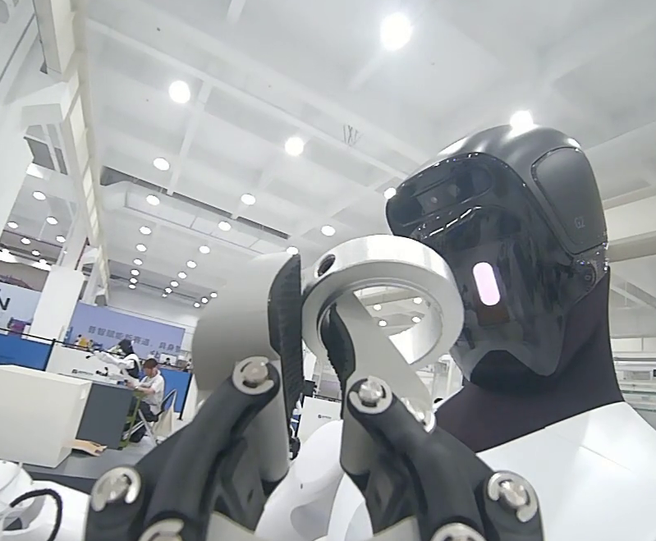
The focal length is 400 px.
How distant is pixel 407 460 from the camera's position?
0.074m

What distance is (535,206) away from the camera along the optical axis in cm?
30.5

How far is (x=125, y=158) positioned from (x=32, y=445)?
7.594m

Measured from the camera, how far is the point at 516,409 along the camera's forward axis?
1.080 feet

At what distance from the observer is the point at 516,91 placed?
5.076 meters

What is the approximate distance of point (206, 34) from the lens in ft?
16.902

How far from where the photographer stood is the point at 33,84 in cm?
543.1

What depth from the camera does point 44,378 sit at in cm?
108.2

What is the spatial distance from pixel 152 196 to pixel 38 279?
9.166 ft

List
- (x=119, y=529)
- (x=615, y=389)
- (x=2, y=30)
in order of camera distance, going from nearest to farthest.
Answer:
1. (x=119, y=529)
2. (x=615, y=389)
3. (x=2, y=30)

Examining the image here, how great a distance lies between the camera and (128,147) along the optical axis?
283.62 inches

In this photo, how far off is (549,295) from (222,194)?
7940 millimetres

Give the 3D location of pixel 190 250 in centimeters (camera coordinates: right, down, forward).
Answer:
(-292.9, -42.1, 825.9)

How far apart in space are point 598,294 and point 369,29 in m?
5.442

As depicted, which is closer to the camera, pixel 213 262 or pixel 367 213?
pixel 367 213

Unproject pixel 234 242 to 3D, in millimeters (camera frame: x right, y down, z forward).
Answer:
(-2022, -602, 8474)

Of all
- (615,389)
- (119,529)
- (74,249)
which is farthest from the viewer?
(74,249)

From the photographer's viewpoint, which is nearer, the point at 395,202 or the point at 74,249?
the point at 395,202

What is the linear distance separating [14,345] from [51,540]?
7.281 m

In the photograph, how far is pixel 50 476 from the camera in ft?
3.106

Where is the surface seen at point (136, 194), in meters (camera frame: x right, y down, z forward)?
(-4.009, -1.589, 8.105)

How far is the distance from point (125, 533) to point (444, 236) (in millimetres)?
342

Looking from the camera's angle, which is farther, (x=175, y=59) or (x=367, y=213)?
(x=367, y=213)
